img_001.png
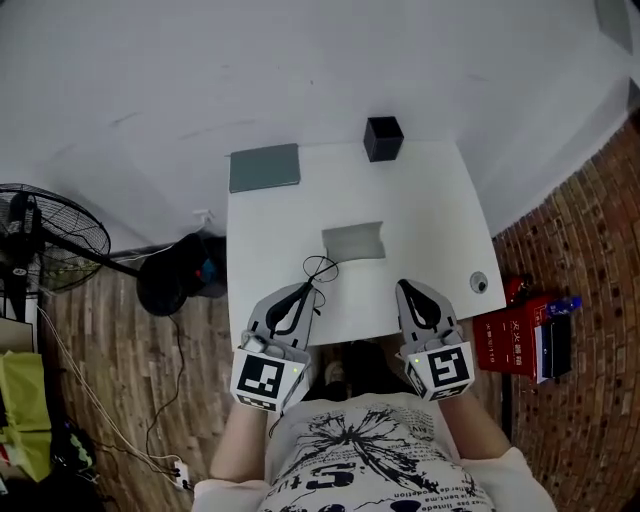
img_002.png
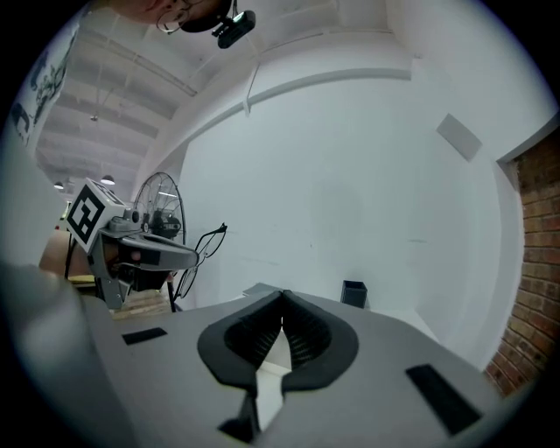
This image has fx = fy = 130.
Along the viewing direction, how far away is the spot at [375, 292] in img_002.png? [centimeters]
47.9
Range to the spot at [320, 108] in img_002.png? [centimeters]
66.3
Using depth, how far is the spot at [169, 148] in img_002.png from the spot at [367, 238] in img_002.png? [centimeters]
292.7
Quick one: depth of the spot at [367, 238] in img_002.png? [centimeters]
52.2
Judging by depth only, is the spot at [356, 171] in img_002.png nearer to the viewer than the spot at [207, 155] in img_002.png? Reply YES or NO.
YES
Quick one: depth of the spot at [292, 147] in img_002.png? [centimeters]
72.3
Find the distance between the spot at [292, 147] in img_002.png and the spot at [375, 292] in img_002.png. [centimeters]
87.7
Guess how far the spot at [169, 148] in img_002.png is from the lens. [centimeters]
169.1
